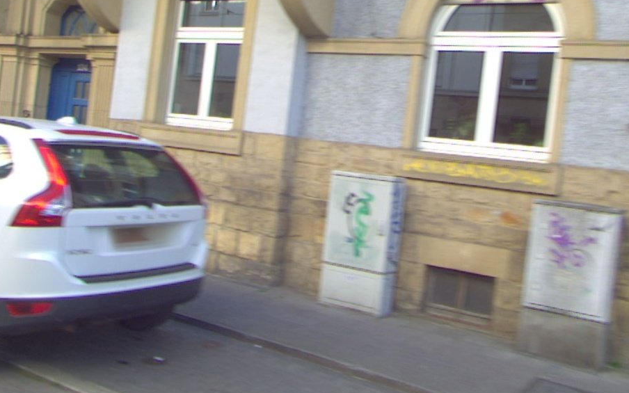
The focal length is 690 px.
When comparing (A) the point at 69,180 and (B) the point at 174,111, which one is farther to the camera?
(B) the point at 174,111

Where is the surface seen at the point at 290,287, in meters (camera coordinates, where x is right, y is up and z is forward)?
(-0.28, -1.04, 8.17)

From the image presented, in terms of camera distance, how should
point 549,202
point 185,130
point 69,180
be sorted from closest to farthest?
point 69,180
point 549,202
point 185,130

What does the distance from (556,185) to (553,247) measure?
2.23 feet

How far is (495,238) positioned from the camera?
6881 mm

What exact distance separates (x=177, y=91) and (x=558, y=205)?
5435 mm

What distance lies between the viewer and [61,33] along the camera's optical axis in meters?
11.6

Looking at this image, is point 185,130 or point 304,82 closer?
point 304,82

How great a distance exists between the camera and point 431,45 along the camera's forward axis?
7513mm

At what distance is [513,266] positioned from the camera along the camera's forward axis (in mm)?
6758

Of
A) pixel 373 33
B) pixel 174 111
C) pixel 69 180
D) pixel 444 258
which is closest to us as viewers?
pixel 69 180

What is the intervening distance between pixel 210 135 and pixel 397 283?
3002 mm

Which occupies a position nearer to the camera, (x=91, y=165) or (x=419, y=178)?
(x=91, y=165)

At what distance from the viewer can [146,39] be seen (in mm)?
9380

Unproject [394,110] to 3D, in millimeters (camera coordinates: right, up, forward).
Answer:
(888, 917, 7603)

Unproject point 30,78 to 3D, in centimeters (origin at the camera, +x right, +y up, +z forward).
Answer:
(-467, 187, 1143)

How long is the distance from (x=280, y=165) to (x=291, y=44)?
4.55 ft

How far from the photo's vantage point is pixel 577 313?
6.09m

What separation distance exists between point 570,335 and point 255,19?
5.00 meters

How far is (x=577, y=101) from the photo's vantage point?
6.54 m

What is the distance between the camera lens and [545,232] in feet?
20.6

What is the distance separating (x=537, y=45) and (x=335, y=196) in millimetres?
2587

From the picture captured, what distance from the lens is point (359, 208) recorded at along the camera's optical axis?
729 centimetres
